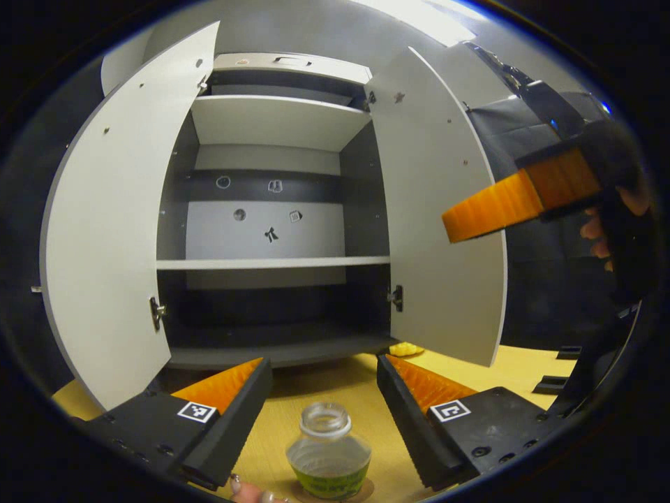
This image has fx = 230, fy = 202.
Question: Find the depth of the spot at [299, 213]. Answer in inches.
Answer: 26.6 inches.

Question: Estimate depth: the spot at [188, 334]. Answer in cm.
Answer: 42.4 centimeters.

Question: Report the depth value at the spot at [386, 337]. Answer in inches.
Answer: 18.1 inches.

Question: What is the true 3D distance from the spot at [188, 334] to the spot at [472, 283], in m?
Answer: 0.602 meters.

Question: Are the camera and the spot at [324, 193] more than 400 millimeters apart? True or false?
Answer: True.

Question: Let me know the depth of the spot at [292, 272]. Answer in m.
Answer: 0.619 meters.

